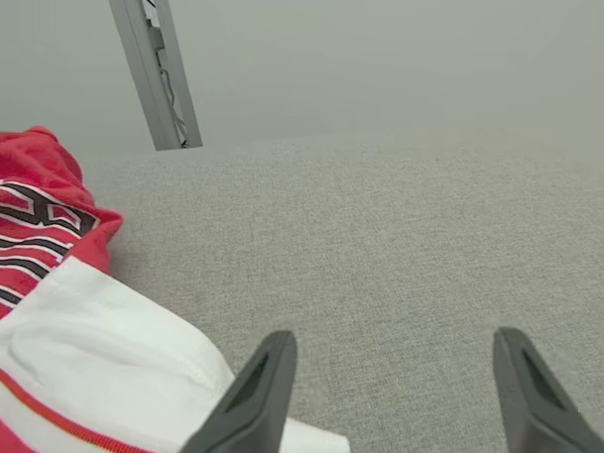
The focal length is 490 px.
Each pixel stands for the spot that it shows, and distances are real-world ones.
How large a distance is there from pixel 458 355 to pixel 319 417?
2.85 inches

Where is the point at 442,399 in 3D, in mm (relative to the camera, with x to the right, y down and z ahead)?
(60, 75, 198)

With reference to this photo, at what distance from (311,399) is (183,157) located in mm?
317

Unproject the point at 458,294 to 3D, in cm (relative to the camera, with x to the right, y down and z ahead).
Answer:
(8.4, 3.6, 25.3)

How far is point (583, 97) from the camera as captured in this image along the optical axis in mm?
790

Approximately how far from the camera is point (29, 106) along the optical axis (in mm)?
751

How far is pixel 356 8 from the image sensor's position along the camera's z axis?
723 mm

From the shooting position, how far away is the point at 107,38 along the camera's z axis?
2.366 feet

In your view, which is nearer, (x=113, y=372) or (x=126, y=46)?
(x=113, y=372)

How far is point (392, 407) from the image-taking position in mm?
197

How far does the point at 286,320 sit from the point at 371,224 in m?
0.104

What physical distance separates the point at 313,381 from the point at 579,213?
0.236m

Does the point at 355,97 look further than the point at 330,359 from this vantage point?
Yes

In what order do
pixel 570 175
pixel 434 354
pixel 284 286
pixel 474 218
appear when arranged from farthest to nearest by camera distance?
pixel 570 175 → pixel 474 218 → pixel 284 286 → pixel 434 354

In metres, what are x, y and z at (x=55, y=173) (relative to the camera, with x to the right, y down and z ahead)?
(-0.128, -0.026, 0.286)

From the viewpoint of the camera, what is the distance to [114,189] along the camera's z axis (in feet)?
1.306

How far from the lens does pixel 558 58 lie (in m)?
0.759

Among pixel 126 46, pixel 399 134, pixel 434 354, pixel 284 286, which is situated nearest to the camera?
pixel 434 354

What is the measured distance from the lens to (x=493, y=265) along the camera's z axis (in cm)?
27.4

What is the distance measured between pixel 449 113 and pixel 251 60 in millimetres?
312

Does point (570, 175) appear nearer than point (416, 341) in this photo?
No

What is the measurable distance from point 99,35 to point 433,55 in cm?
45.6

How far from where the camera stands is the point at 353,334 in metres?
0.234
